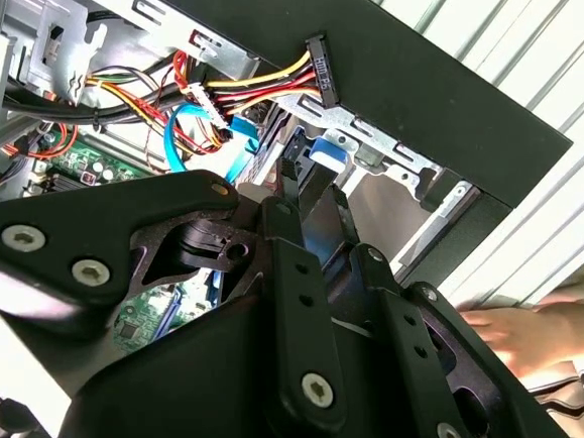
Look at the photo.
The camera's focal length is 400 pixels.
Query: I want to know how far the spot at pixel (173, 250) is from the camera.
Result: Roughly 107 millimetres
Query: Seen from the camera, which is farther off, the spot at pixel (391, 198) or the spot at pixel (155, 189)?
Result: The spot at pixel (391, 198)
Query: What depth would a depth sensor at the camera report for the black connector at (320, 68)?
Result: Roughly 135 millimetres
